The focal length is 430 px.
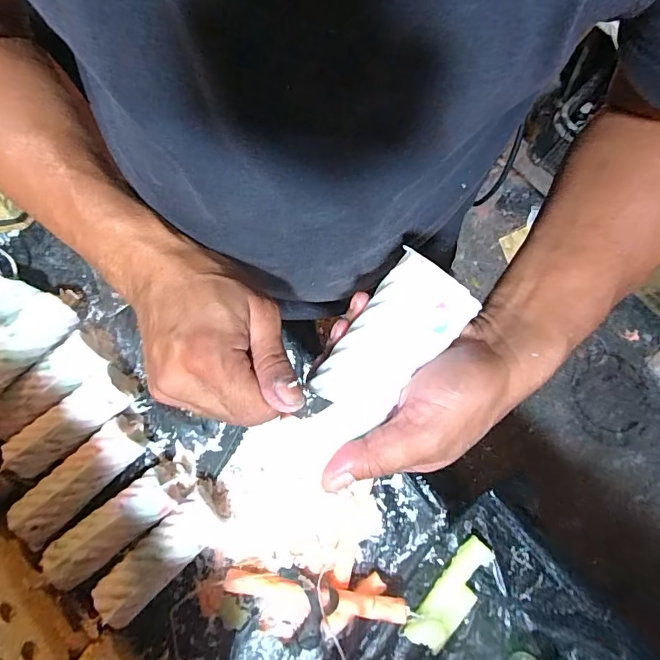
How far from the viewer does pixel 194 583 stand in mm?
504

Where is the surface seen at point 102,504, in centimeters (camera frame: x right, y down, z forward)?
(-24.9, 18.8, 48.7)

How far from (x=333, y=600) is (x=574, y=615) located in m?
0.278

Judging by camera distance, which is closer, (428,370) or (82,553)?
(428,370)

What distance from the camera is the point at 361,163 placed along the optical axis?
0.209 meters

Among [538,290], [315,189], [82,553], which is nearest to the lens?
[315,189]

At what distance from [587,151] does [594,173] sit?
2.3cm

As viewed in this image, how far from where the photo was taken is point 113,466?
486 mm

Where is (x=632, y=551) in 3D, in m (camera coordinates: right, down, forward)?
(0.826, 0.597, 1.233)

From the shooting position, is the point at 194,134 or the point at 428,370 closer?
the point at 194,134

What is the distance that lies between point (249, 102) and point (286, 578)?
0.475 meters

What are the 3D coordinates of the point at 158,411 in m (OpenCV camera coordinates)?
(-0.211, 0.097, 0.536)

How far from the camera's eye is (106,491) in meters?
0.503

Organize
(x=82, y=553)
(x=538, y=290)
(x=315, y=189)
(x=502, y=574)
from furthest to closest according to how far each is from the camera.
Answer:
(x=502, y=574) > (x=82, y=553) > (x=538, y=290) > (x=315, y=189)

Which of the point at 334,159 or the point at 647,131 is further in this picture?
the point at 647,131

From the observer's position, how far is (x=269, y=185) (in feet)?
0.738

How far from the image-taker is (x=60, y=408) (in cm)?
49.3

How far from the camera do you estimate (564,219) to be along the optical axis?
10.66 inches

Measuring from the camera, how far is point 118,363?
54.4 cm

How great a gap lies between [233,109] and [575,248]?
217mm

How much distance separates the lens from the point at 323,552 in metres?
0.500

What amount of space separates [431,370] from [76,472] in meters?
0.422

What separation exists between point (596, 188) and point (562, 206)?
2.2 centimetres
